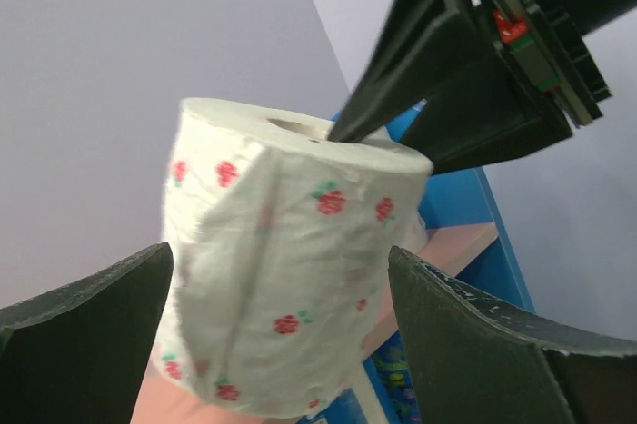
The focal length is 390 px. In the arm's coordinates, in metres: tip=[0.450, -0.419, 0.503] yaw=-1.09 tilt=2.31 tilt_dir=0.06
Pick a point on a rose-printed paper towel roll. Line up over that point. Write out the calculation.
Rose-printed paper towel roll: pixel (291, 203)
Going straight down, the gripper lands at: (292, 286)
Error right in the image ≈ 0.012 m
Error up in the image ≈ -0.014 m (as if seen from straight overhead; perspective puts the point's pixel above the landing spot)
Image right, in the arm's axes = (cos(yaw), sin(yaw)) = (cos(-1.09), sin(-1.09)) = (0.462, -0.887)
Image up, in the arm's axes = (-sin(yaw), cos(yaw)) = (0.887, 0.462)
Move = error right × image right + error up × image up = 0.012 × (0.462, -0.887) + (-0.014) × (0.887, 0.462) = (-0.007, -0.017) m
Target = tip + move = (0.450, -0.419) + (-0.007, -0.017) = (0.443, -0.436) m
Length of the move = √((-0.007)² + (-0.017)²) = 0.018 m
Lined up already (within 0.02 m)? 0.018 < 0.02, so yes
